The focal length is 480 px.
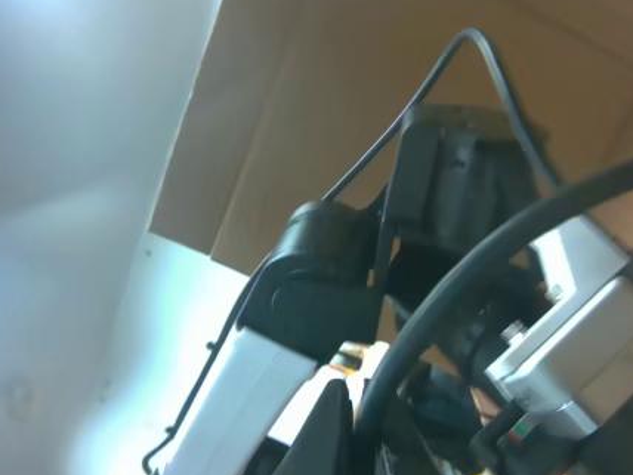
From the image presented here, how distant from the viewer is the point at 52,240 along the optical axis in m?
2.253

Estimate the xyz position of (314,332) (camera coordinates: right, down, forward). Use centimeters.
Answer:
(0.0, 4.9, 25.1)

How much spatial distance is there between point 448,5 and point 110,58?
155.6 centimetres

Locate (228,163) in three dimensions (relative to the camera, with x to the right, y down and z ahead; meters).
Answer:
(-0.166, -0.142, 0.938)

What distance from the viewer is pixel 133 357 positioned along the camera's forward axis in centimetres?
239.3

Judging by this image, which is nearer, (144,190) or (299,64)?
(299,64)

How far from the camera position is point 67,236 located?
2.229 m

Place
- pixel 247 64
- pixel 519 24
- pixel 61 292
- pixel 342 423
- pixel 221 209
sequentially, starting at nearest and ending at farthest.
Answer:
pixel 342 423
pixel 519 24
pixel 247 64
pixel 221 209
pixel 61 292

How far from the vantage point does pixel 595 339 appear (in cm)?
12.3

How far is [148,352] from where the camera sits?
236.7cm

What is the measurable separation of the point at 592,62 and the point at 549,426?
2.686 feet

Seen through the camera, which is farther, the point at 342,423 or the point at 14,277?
the point at 14,277

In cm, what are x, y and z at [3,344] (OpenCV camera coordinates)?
(-152.6, 52.1, 250.5)

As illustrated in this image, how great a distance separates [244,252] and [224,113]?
0.277 meters

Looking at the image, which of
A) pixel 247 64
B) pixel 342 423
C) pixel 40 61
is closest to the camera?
pixel 342 423

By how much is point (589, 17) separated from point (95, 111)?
6.052 ft

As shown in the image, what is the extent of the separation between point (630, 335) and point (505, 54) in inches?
31.26

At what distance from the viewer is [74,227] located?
2.208 metres

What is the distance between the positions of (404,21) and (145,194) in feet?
5.117

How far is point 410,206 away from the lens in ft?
0.742

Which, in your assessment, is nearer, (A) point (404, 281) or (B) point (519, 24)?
(A) point (404, 281)

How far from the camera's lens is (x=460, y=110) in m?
0.221

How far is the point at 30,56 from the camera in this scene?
1.986 m
